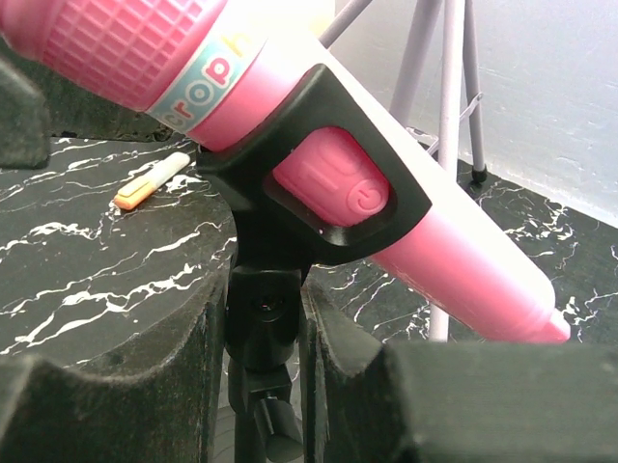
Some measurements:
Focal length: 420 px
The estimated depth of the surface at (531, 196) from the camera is 22 inches.
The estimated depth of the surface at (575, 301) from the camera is 16 inches.
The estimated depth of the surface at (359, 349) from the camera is 3 inches.
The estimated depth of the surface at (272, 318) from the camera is 5 inches.
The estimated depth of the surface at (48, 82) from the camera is 5 inches.
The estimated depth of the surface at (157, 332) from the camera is 4 inches.
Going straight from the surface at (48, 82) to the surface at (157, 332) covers 4 inches.
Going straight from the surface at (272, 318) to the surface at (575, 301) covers 16 inches.
